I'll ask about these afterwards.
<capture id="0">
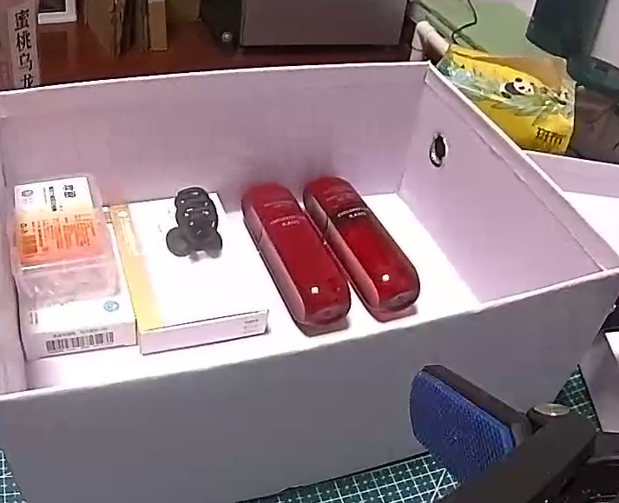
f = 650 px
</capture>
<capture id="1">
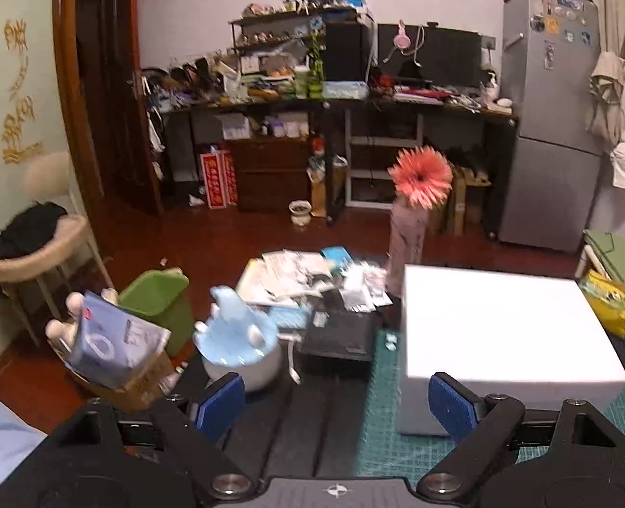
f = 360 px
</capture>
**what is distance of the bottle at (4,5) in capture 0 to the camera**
About 36.1 cm

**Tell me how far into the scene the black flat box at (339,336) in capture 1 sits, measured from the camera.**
About 49.3 cm

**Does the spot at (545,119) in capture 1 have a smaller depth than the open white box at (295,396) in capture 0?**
No

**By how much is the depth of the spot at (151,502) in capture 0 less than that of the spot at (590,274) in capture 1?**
30.2 cm

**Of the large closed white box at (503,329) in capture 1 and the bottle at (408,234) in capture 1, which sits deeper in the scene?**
The bottle

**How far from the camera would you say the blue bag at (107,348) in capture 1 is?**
About 78.4 cm

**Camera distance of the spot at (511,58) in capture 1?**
About 148.5 cm

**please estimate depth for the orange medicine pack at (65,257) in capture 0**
About 31.7 cm

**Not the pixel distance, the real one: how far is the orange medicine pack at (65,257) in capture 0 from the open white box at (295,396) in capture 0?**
About 15.3 cm

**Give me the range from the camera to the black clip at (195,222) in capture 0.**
About 36.3 cm

